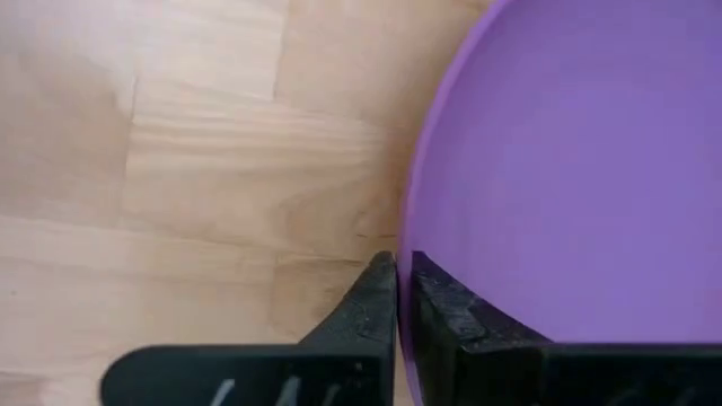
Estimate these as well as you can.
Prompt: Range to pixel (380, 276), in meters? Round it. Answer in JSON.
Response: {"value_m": 0.08}

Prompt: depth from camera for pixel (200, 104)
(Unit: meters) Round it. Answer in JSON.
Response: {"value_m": 0.11}

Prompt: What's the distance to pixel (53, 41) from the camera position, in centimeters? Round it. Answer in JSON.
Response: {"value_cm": 10}

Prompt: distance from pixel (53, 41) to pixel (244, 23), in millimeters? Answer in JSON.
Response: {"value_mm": 51}

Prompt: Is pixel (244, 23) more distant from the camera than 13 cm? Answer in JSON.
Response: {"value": false}

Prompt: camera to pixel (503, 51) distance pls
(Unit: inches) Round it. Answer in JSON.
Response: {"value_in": 5}

